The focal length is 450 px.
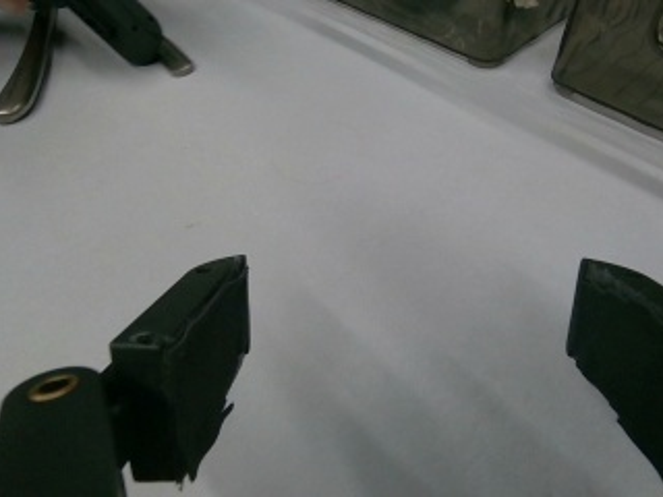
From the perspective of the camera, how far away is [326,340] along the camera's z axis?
0.449 feet

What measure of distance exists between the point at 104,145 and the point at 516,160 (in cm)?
18.0

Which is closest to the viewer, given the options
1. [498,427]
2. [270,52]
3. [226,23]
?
[498,427]

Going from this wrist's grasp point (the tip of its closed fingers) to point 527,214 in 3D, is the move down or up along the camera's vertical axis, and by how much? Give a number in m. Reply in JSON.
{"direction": "up", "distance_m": 0.019}

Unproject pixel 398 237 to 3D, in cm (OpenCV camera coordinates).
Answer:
(2.4, -0.4, 15.8)

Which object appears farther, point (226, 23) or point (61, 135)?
point (226, 23)

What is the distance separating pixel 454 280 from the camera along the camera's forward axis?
14.4cm

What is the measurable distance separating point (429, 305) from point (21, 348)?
0.130 meters

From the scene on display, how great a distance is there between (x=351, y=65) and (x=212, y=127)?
7.6cm

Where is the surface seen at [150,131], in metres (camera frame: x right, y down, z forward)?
(-0.083, -0.054, 0.213)

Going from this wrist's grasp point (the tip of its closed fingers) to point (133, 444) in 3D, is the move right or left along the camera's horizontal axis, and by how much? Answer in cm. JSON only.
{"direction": "left", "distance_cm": 4.5}

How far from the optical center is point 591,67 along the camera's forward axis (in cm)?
17.6

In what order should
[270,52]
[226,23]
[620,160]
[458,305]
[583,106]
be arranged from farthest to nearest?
[226,23]
[270,52]
[583,106]
[620,160]
[458,305]

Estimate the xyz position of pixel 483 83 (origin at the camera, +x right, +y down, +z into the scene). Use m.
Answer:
(0.071, -0.077, 0.205)

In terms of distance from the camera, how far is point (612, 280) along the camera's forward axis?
79 mm

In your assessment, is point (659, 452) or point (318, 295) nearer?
point (659, 452)

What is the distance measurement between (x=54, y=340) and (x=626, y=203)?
199mm

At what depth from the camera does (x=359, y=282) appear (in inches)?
5.83

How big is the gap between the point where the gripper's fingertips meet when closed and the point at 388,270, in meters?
0.038

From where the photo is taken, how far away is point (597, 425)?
0.367 ft

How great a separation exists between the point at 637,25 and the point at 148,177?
19.8 cm

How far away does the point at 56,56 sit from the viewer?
26.7cm

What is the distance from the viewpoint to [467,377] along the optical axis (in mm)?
124

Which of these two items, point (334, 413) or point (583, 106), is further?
point (583, 106)

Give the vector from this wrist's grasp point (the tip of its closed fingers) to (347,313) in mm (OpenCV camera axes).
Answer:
(-12, 14, 30)

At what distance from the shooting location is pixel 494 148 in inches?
7.04

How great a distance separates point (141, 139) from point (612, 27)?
200 millimetres
